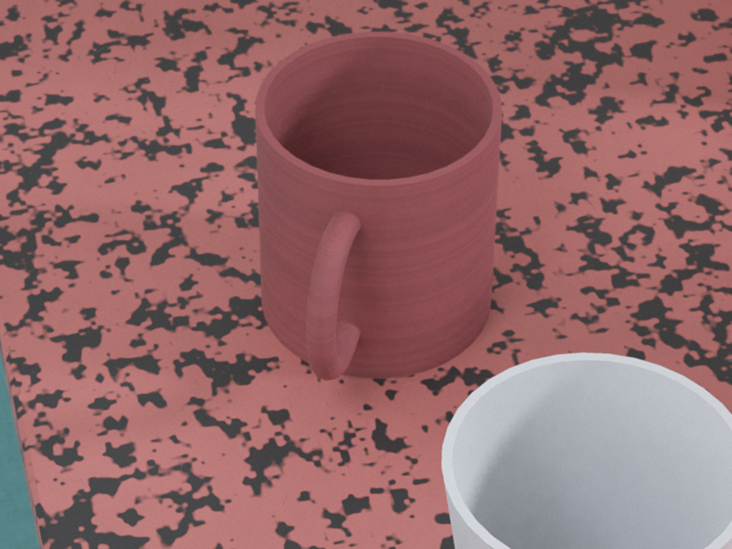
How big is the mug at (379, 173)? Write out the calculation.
Physical size ≈ 12.2 cm
Edges: (375, 31), (387, 378)
Apparent size = √((387 - 375)² + (378 - 31)²) = 347 px
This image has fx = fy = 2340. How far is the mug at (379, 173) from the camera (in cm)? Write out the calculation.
Depth = focal length × physical size / apparent size = 2340 × 12.2 / 347 = 82.3 cm
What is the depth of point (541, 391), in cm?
69.9
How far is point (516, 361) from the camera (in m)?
0.83
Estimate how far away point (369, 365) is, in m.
0.82
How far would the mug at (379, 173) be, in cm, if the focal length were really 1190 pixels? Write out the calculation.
Depth = focal length × physical size / apparent size = 1190 × 12.2 / 347 = 41.8 cm
